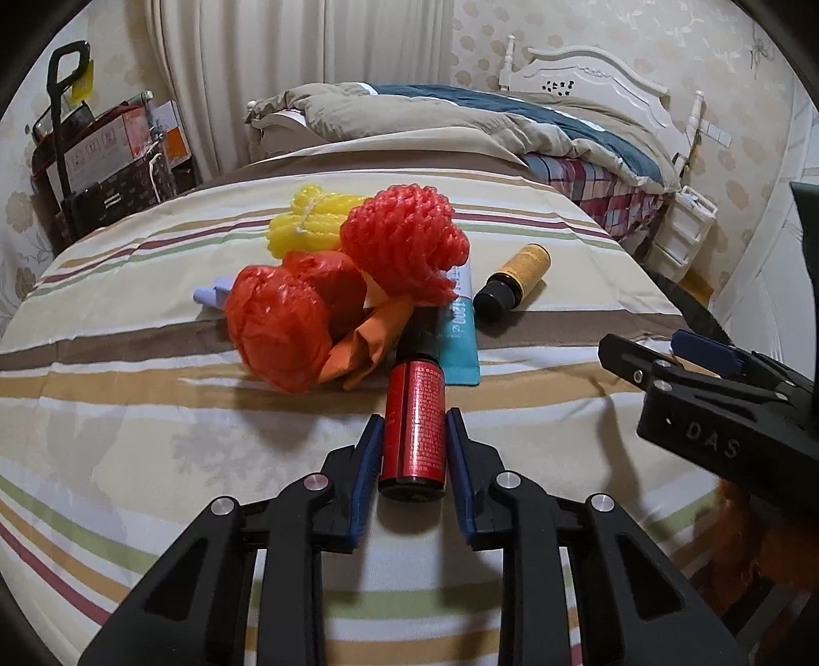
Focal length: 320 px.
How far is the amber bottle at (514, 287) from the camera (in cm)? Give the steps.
Real size ≈ 2.1 cm
Edges: (498, 270), (524, 297)
Size in the image = sqrt((524 - 498)^2 + (297 - 270)^2) = 37 px
Depth = focal length * real size / size in the image = 320 * 2.1 / 37 = 18.2 cm
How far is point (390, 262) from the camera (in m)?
0.123
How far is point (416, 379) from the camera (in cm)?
12.1
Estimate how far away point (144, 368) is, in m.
0.135
